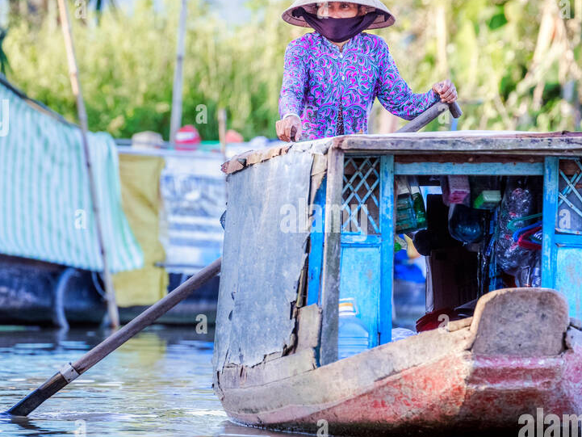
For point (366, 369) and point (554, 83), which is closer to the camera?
point (366, 369)

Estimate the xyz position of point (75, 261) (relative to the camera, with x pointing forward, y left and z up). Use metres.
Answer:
(12.70, 1.85, -0.37)

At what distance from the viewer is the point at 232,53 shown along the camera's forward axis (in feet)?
56.4

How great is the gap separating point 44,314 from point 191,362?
386cm

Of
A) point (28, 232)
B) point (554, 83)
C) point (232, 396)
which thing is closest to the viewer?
point (232, 396)

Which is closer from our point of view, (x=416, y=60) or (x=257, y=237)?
(x=257, y=237)

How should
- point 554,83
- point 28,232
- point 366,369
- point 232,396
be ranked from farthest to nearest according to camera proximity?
point 554,83, point 28,232, point 232,396, point 366,369

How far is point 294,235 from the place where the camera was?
565 cm

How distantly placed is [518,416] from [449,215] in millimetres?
1497

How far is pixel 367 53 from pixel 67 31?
18.8 ft

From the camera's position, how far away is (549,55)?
1649 centimetres

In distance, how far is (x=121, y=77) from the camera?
16861 millimetres

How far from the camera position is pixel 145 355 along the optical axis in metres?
10.1

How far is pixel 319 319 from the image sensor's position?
216 inches

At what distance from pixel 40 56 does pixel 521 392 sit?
12616 mm

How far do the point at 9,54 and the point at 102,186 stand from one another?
4714mm

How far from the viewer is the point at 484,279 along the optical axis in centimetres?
662

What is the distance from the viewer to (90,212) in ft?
42.6

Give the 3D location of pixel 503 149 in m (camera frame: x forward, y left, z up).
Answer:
(5.36, -0.77, 0.25)

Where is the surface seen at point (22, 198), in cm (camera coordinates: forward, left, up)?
(1244, 225, 17)

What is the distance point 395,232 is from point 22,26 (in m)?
12.4

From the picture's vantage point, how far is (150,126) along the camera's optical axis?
16791 mm

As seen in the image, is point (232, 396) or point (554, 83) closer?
point (232, 396)
